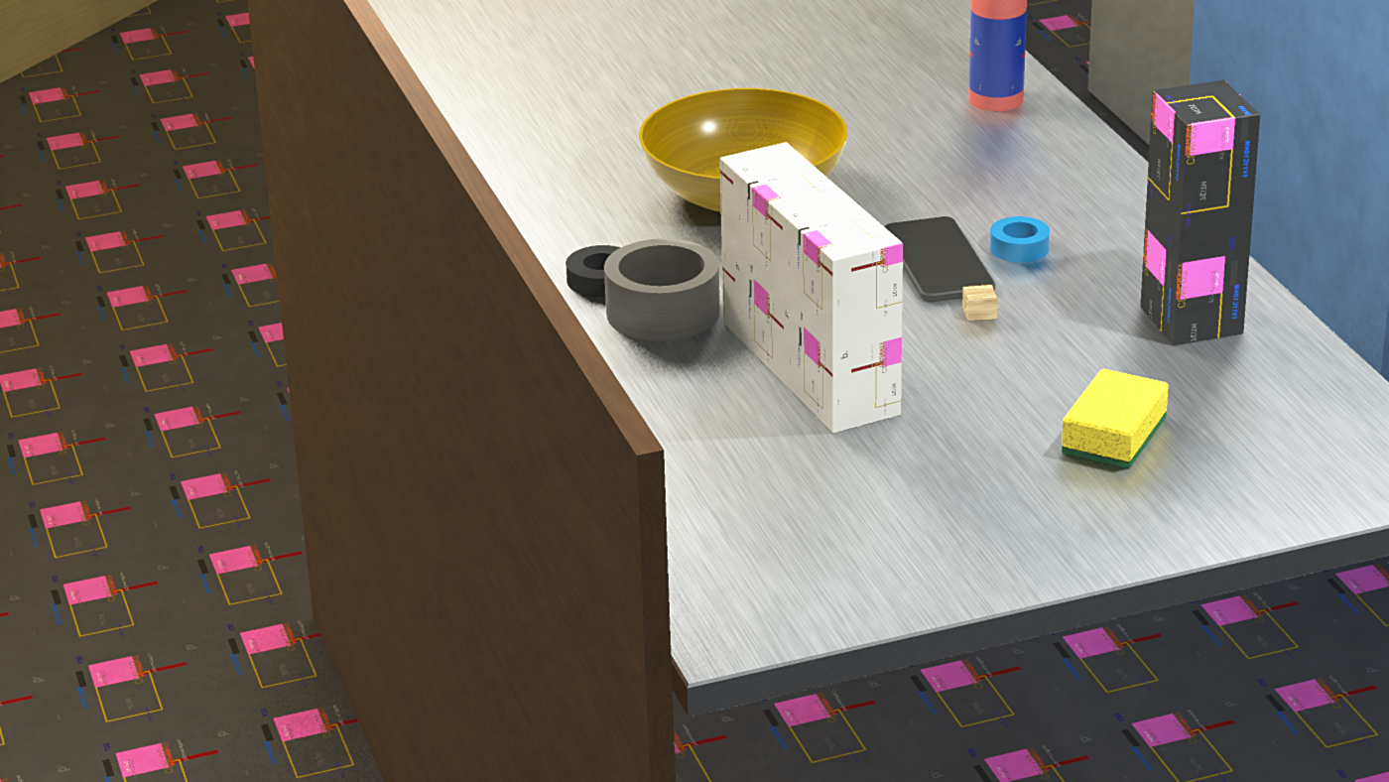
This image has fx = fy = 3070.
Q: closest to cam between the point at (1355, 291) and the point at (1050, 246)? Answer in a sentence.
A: That's the point at (1050, 246).
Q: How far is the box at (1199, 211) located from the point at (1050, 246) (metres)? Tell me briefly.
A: Straight line: 0.25m.
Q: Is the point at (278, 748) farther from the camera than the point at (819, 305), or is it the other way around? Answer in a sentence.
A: I'd go with the point at (278, 748).
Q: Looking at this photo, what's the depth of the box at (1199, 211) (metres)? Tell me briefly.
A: About 2.59m from the camera.
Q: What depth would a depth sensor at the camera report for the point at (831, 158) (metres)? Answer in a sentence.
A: The camera is 2.85m from the point at (831, 158).
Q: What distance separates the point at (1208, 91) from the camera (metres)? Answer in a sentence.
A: The depth is 2.60m.
